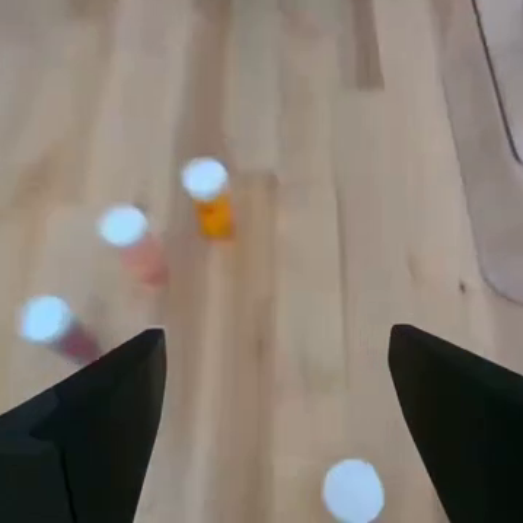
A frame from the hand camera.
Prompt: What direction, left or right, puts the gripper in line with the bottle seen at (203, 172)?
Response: left

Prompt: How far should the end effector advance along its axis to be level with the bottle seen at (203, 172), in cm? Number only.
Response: 18.7

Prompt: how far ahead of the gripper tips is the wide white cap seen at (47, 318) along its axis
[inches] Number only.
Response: 5.1

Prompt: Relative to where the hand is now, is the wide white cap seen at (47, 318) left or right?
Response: left

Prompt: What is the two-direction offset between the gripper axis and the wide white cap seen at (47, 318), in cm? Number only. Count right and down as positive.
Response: -10.9, 5.6

